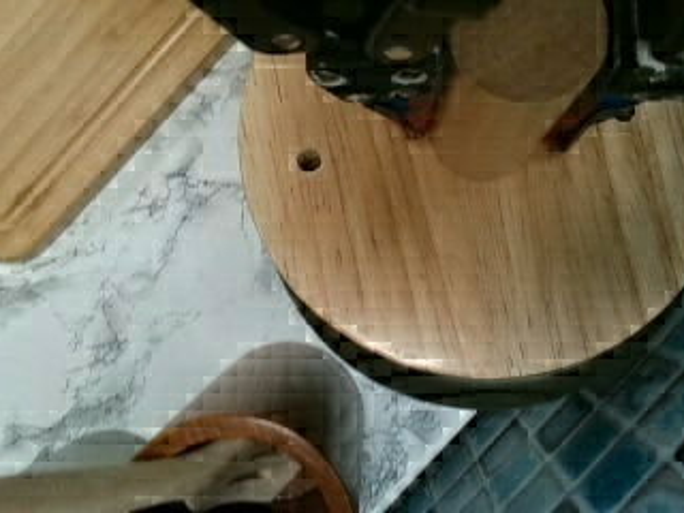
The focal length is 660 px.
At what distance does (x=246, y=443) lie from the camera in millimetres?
265

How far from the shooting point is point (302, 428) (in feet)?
0.805

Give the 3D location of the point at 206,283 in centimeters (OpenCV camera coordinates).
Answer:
(-7.7, 1.5, 37.9)

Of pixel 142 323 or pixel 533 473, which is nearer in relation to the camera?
pixel 533 473

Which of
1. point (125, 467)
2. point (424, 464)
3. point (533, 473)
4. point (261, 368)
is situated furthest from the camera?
point (424, 464)

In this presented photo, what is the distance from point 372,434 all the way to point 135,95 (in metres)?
0.229

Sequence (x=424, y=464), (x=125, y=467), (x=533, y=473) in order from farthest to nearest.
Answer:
1. (x=424, y=464)
2. (x=533, y=473)
3. (x=125, y=467)

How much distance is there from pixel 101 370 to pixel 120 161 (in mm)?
120

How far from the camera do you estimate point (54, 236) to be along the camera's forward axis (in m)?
0.375

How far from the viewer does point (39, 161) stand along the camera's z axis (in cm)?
36.1

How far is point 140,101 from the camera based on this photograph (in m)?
0.357

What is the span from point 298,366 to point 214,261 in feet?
0.273

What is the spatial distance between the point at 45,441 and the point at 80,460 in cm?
5.2

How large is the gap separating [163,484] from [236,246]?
0.174 m

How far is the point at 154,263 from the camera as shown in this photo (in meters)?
0.380

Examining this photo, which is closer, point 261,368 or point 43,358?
point 261,368

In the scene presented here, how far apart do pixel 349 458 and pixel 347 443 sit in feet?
0.039

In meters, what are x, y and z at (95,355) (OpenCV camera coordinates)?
(-0.142, 0.057, 0.384)

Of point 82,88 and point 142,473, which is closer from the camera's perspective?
point 142,473

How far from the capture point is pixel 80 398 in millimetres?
386

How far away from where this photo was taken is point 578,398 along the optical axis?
1.027 feet

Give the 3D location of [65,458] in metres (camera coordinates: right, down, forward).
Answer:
(-0.150, 0.110, 0.364)

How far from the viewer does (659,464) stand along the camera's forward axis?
0.762 ft
